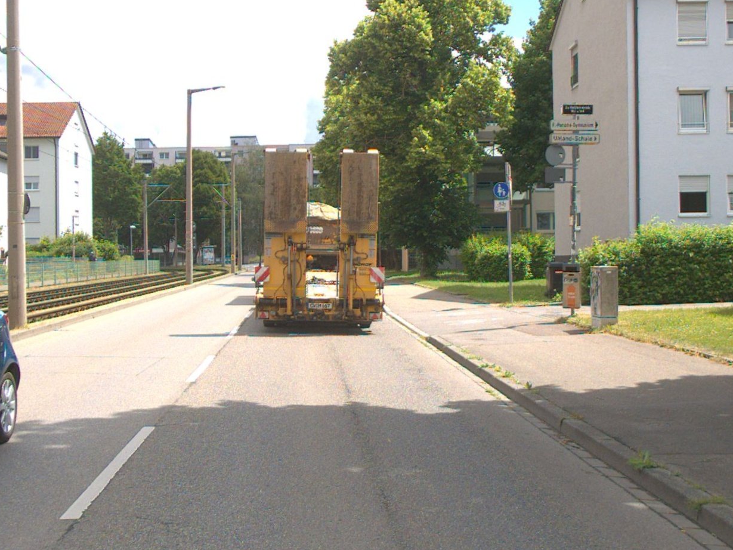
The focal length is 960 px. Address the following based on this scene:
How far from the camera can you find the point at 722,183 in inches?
1197

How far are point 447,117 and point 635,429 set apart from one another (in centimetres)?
4113

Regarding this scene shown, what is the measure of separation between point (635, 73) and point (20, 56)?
19079 mm

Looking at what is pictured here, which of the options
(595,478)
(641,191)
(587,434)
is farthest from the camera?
(641,191)

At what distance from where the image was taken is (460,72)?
164ft

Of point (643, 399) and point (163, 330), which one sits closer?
point (643, 399)

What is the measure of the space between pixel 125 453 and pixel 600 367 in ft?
22.2

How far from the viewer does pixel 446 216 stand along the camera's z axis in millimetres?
50618

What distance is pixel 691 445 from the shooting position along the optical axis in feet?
24.0

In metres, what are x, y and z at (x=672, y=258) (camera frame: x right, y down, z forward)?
(7.91, -0.41, 25.40)

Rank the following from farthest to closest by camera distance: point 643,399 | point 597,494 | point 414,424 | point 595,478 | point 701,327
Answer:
point 701,327 → point 643,399 → point 414,424 → point 595,478 → point 597,494

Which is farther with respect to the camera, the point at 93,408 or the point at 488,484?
the point at 93,408

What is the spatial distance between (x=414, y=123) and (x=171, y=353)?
1425 inches

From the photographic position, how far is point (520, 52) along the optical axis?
182 ft

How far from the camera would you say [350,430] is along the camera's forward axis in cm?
858

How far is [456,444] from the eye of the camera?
26.3 ft

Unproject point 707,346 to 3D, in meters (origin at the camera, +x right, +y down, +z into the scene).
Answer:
(4.61, 0.93, 13.34)

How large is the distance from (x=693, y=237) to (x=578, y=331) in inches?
409

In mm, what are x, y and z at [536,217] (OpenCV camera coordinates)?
(11240, -3639, 64385)

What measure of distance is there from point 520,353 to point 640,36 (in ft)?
62.1

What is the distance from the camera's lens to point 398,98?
165 ft

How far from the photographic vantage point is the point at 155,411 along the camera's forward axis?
30.3 ft

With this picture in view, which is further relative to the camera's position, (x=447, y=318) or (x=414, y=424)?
(x=447, y=318)
